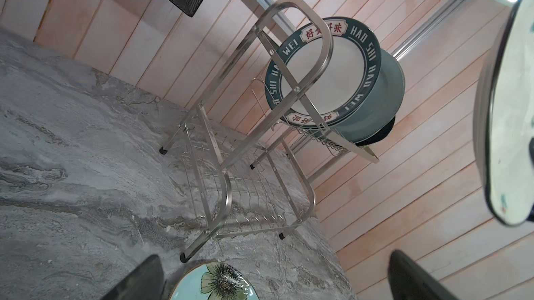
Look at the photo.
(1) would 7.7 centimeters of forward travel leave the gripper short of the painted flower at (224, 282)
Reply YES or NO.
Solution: YES
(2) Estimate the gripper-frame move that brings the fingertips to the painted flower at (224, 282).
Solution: 9.1 centimeters left, 31.7 centimeters down and 18.7 centimeters forward
